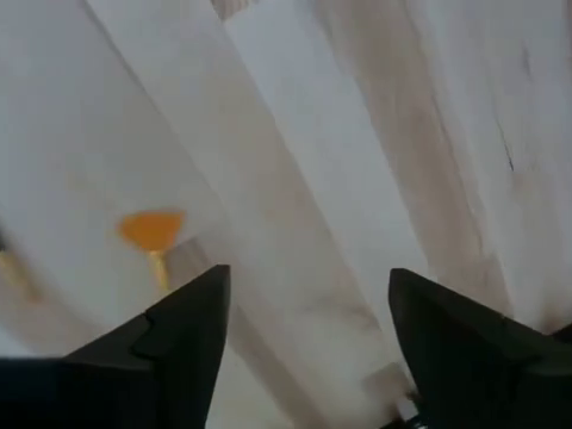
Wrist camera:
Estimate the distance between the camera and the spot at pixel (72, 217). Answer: 7.5 inches, roughly.
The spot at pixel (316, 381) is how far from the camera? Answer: Maybe 10.5 inches.
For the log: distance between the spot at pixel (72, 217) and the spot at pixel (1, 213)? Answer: About 1.2 inches apart.
